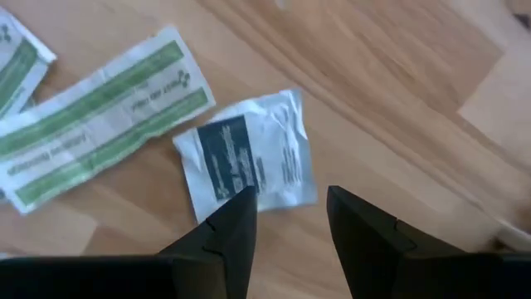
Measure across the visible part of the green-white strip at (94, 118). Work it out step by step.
Real size ≈ 3.5 cm
Edge pixels: (75, 84), (119, 161)
Size in the image = √((119 − 75)² + (161 − 84)²) = 89 px
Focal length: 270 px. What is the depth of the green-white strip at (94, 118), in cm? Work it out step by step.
Depth = focal length × real size ÷ size in the image = 270 × 3.5 ÷ 89 = 10.6 cm
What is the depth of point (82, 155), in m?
0.112
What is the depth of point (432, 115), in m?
0.126
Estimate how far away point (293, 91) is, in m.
0.117
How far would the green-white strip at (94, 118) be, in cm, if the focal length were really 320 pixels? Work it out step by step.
Depth = focal length × real size ÷ size in the image = 320 × 3.5 ÷ 89 = 12.6 cm
